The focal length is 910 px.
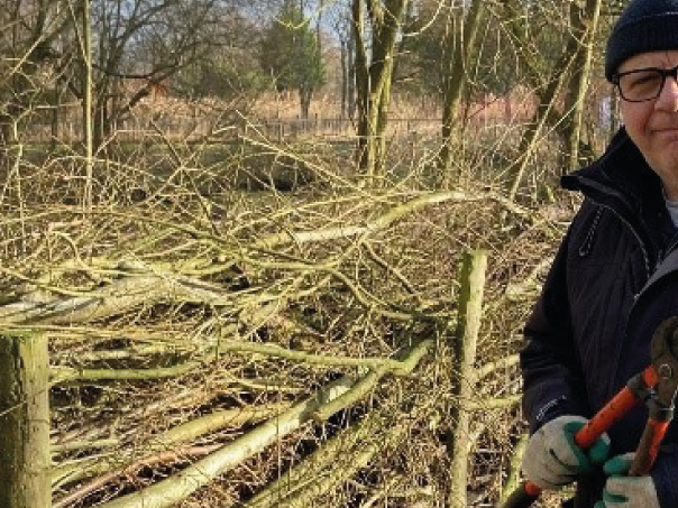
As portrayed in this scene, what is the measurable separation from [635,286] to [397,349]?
9.04 feet

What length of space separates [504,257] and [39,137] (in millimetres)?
6575

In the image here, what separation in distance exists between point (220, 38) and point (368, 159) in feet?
38.0

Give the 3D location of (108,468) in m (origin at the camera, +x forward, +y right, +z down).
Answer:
(3.09, -0.78, 0.73)

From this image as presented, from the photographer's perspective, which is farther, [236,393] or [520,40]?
[520,40]

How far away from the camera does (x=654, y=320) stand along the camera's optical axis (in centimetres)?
182

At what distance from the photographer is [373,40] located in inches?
368

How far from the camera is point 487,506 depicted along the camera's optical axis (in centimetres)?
538

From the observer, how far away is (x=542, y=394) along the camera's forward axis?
2155mm

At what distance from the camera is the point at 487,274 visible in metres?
5.49

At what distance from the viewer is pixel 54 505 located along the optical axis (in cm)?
288

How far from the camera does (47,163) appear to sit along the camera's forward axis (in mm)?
4490

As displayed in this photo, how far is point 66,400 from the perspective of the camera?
3.30 m

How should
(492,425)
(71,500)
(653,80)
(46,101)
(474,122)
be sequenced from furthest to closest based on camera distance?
(46,101) → (474,122) → (492,425) → (71,500) → (653,80)

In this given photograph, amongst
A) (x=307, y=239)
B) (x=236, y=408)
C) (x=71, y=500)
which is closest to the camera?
(x=71, y=500)

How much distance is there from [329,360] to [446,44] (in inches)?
266

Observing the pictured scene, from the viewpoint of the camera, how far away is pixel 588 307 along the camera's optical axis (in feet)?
6.67

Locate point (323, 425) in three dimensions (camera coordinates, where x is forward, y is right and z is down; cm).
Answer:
(405, -7, 76)

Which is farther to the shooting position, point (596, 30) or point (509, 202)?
point (596, 30)

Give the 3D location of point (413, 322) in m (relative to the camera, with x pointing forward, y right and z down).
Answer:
(4.68, 0.39, 0.35)

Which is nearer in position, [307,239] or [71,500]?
[71,500]

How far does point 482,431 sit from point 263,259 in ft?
6.29

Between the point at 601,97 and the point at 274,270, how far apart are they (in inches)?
234
